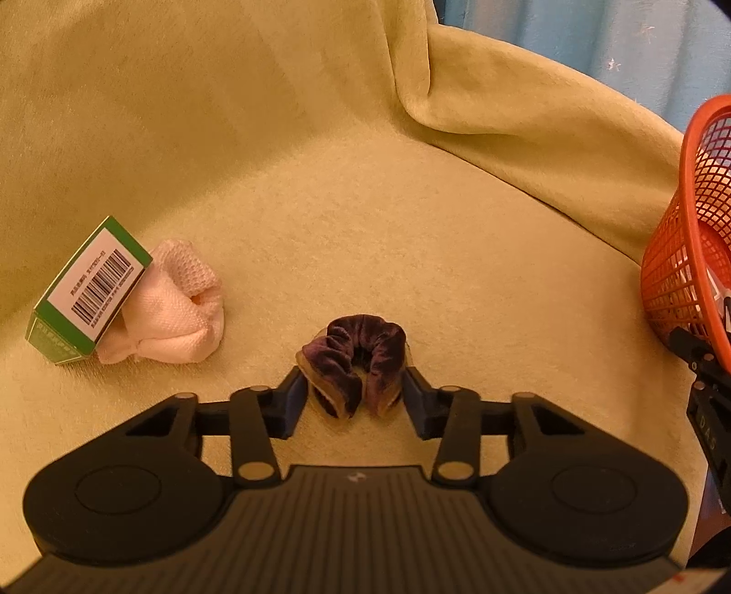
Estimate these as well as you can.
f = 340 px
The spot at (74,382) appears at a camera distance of 5.8 in.
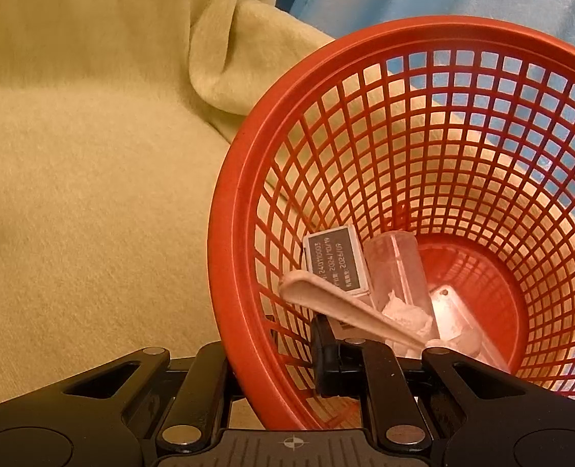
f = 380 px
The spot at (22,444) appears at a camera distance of 1.7 in.
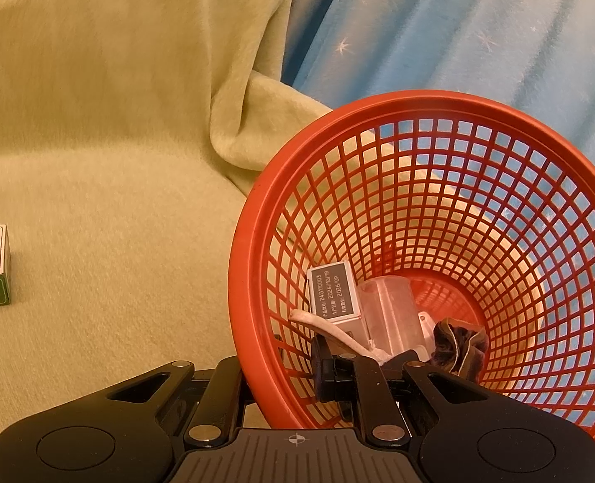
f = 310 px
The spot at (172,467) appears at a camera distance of 1.6 in.
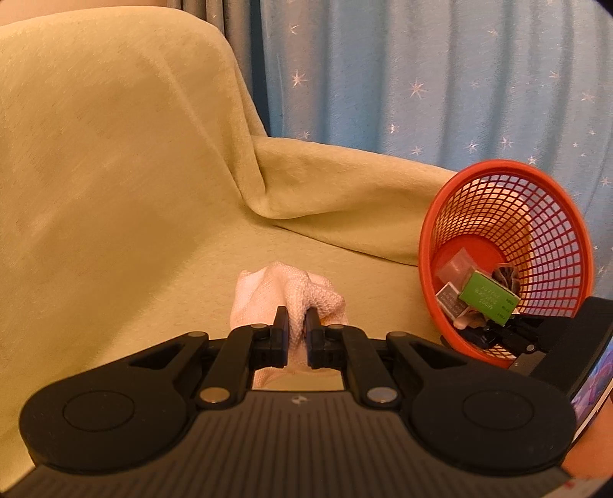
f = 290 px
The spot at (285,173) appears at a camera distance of 19.5 in.
